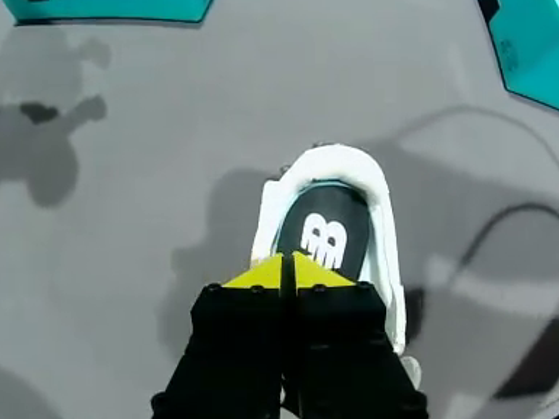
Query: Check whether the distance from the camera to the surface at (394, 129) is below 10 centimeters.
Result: no
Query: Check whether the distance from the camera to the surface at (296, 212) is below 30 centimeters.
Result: yes
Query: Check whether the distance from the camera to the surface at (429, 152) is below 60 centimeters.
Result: yes
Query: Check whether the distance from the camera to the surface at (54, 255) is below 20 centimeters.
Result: no
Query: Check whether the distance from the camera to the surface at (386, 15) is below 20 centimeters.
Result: no
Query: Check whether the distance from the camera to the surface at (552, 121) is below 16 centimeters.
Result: no
